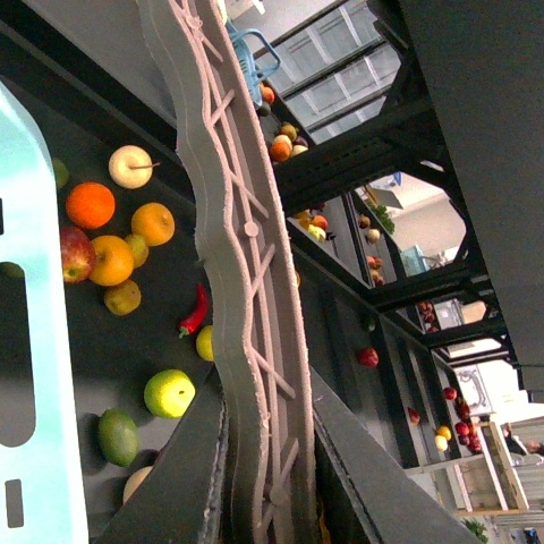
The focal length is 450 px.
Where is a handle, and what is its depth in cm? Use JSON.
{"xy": [229, 226], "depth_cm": 8.0}
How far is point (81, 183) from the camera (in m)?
0.777
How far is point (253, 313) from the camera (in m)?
0.079
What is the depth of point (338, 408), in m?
0.075
